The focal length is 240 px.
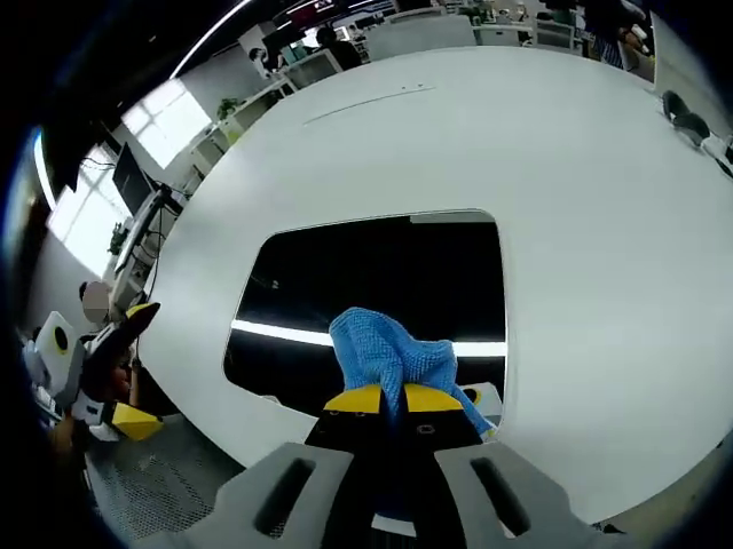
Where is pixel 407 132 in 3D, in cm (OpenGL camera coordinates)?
(3.9, 19.5, -27.6)

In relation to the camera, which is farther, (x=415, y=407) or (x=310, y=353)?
(x=310, y=353)

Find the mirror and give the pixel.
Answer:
[367, 297]

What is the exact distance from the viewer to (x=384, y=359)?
0.347 feet

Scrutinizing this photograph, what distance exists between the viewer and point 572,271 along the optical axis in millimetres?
127

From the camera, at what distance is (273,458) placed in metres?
0.049

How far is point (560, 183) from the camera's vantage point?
0.528ft

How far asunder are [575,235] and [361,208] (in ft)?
0.626

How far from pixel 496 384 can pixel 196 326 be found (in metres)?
0.322

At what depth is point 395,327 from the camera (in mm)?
119

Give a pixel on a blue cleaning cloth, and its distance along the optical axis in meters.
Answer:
(384, 355), 0.107 meters

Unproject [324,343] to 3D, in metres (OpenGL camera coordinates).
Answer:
(-0.037, -0.046, -0.162)

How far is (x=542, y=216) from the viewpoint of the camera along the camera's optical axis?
0.505ft

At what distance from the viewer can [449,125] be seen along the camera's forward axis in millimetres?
256

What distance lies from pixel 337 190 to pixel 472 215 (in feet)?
0.502

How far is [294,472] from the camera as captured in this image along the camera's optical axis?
0.047 metres

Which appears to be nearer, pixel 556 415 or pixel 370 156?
pixel 556 415

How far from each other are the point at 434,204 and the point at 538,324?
4.99 inches

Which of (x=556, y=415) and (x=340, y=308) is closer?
(x=556, y=415)
